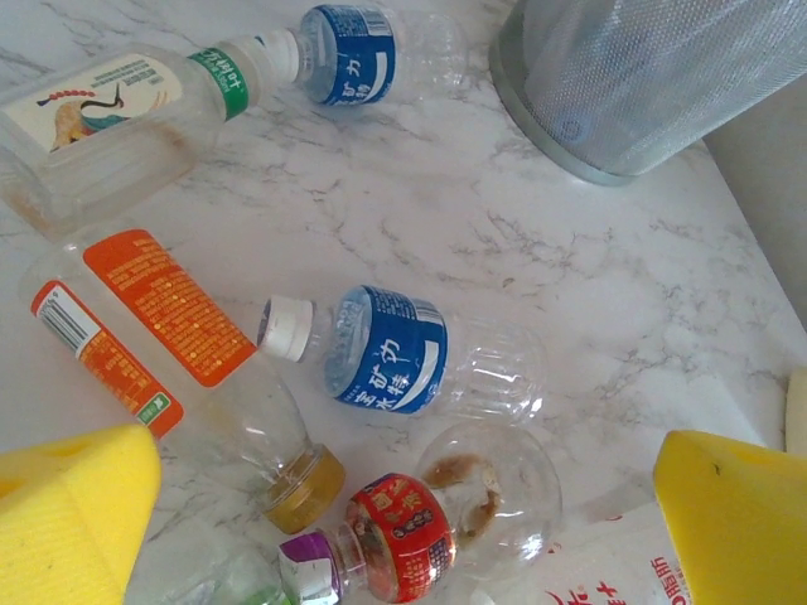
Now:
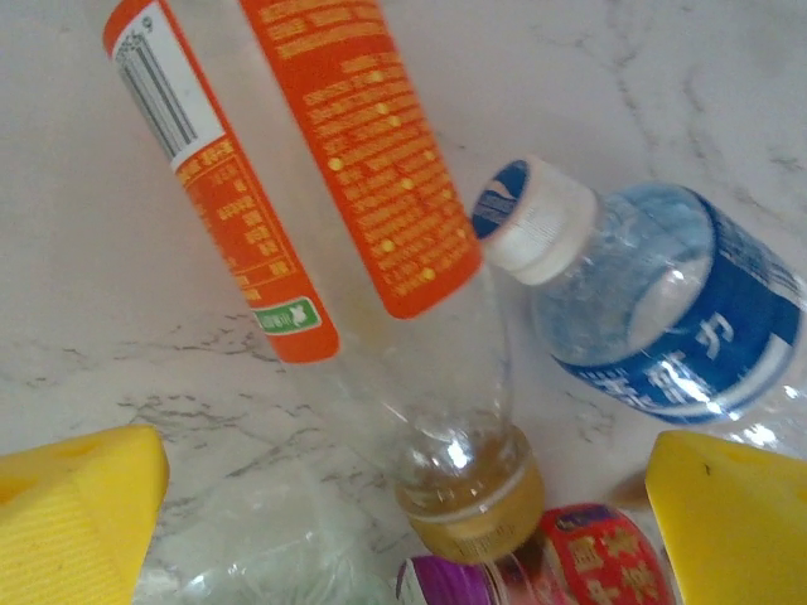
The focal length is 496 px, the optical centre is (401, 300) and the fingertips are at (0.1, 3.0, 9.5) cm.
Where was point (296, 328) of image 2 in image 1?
[159, 410]
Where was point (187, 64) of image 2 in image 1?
[77, 305]
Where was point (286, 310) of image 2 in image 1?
[152, 403]
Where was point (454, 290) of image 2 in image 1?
[236, 367]
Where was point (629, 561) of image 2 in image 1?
[404, 493]
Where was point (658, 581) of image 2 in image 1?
[424, 497]
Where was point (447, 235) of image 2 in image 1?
[225, 343]
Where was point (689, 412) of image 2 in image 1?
[410, 398]
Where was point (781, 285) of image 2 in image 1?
[425, 316]
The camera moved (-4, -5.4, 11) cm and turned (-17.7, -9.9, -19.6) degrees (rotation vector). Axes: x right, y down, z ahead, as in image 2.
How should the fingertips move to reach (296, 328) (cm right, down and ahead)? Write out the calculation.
Same point in image 1: (159, 410)
Lens distortion: small
Corrected for the turn = (159, 410) rotated by (17.7, 9.9, 19.6) degrees = (260, 187)
Shift in y = 187 - 328 = -141 px
Pixels from centre = 187 - 300 = -113 px
Depth = (focal length · move down - pixels from centre · move ahead) / shift = (496 · (-5.4) - (-113) · 11) / (-141) = (-2678.4 - (-1243)) / (-141) = -1435.4 / (-141) = 10.2 cm
Right of the camera = (x - centre x) · depth / focal length = (296 - 401) · 10.2 / 496 = -2.2 cm
Down from the camera = (y - centre y) · depth / focal length = (328 - 300) · 10.2 / 496 = 0.6 cm
From the fingertips = (right, down, depth) - fingertips = (-2.2, 0.6, 10.2) - (0.1, 3.0, 9.5) = (-2.3, -2.4, 0.7) cm
Between the fingers? no
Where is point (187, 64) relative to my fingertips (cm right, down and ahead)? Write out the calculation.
Same point in image 1: (77, 305)
Lens distortion: small, but the point shifts too little to triangulate reliably
Estimated depth ≈ 8.6 cm
Right of the camera = (x - centre x) · depth / focal length = (187 - 401) · 8.6 / 496 = -3.7 cm
Down from the camera = (y - centre y) · depth / focal length = (64 - 300) · 8.6 / 496 = -4.1 cm
From the fingertips = (right, down, depth) - fingertips = (-3.7, -4.1, 8.6) - (0.1, 3.0, 9.5) = (-3.8, -7.1, -0.9) cm
Between the fingers? no
